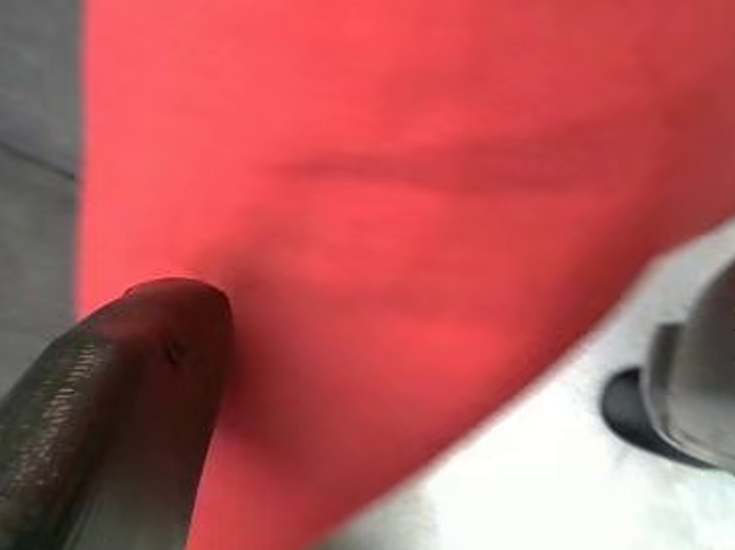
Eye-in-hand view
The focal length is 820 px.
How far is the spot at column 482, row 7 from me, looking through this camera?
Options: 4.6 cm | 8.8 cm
8.8 cm
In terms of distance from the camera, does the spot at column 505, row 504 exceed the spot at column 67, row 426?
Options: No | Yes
Yes
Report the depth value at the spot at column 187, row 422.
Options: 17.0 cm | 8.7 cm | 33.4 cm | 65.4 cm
8.7 cm
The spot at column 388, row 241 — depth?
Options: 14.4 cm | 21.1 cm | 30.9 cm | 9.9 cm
9.9 cm
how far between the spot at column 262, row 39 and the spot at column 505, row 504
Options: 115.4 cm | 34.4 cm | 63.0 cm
63.0 cm
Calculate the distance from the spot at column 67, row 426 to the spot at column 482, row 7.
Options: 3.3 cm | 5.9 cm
5.9 cm
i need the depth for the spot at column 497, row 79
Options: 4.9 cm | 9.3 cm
9.3 cm
